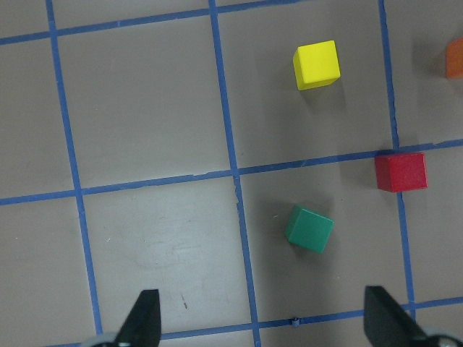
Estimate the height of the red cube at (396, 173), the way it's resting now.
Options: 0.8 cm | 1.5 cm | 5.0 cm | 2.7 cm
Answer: 5.0 cm
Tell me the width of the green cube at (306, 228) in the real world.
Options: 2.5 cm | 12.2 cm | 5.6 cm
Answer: 5.6 cm
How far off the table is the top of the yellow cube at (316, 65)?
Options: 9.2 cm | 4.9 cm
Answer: 4.9 cm
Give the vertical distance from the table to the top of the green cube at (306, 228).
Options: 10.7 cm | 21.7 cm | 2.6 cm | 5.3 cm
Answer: 5.3 cm
